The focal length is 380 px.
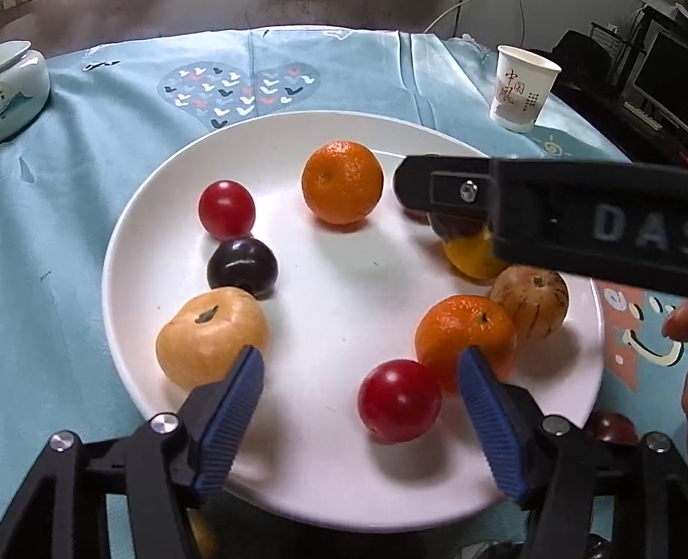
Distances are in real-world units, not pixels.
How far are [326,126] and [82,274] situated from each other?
188mm

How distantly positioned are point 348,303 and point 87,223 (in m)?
0.172

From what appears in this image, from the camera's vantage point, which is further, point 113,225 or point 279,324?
point 113,225

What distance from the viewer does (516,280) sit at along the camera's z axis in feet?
0.552

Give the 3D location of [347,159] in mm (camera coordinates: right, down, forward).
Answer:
(1, -63, 192)

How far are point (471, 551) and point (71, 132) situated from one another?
1.337 feet

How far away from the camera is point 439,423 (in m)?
0.151

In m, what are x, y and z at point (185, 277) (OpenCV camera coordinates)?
(-0.081, 0.000, 0.179)

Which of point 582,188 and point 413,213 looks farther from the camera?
point 413,213

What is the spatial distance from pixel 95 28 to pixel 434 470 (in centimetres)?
111.7

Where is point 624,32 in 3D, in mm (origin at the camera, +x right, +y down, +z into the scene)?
(1090, -943, 902)

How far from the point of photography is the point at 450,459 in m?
0.137

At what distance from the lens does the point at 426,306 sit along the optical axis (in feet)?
0.629

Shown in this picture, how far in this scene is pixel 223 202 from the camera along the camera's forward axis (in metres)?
0.181

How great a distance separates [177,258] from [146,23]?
36.41 inches

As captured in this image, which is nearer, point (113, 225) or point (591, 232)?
point (591, 232)

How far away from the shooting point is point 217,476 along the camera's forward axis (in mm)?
77

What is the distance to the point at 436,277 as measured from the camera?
0.670ft

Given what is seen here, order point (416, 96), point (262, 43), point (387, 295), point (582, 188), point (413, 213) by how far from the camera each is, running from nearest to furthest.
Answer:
point (582, 188) < point (387, 295) < point (413, 213) < point (416, 96) < point (262, 43)

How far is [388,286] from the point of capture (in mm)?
197

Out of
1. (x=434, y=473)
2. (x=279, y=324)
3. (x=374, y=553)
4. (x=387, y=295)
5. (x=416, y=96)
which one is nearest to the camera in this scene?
(x=374, y=553)

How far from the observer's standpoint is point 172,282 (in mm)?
173

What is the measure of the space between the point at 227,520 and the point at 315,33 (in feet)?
1.756
